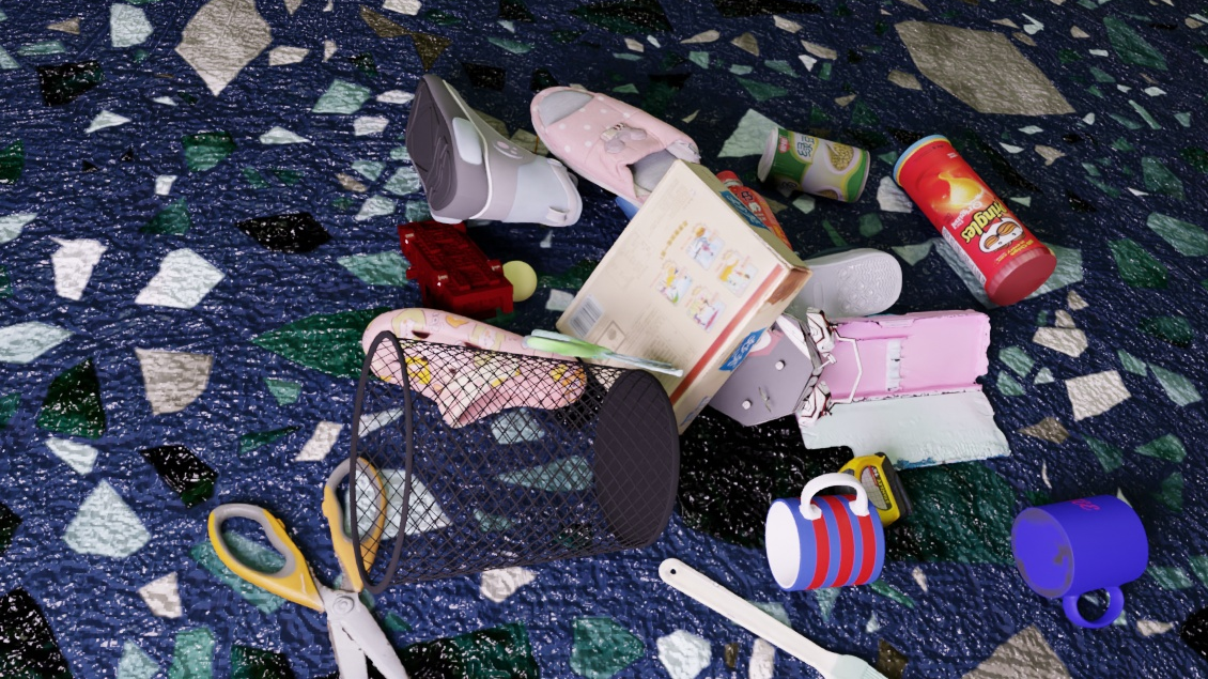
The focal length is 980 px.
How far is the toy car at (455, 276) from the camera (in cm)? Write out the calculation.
Edge pixels: (408, 278), (507, 279)
Physical size across the line of sight ≈ 9.5 cm
Apparent size = √((507 − 408)² + (279 − 278)²) = 99 px
Distance from the camera = focal length × physical size / apparent size = 980 × 9.5 / 99 = 94.0 cm
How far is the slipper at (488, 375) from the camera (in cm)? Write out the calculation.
Edge pixels: (367, 326), (577, 400)
Physical size across the line of sight ≈ 19.2 cm
Apparent size = √((577 − 367)² + (400 − 326)²) = 223 px
Distance from the camera = focal length × physical size / apparent size = 980 × 19.2 / 223 = 84.4 cm
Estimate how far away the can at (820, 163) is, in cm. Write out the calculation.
Edge pixels: (760, 156), (866, 184)
Physical size across the line of sight ≈ 13.1 cm
Apparent size = √((866 − 760)² + (184 − 156)²) = 110 px
Distance from the camera = focal length × physical size / apparent size = 980 × 13.1 / 110 = 116.7 cm
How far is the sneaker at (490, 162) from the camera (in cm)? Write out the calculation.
Edge pixels: (411, 103), (577, 220)
Physical size across the line of sight ≈ 21.5 cm
Apparent size = √((577 − 411)² + (220 − 103)²) = 203 px
Distance from the camera = focal length × physical size / apparent size = 980 × 21.5 / 203 = 103.8 cm
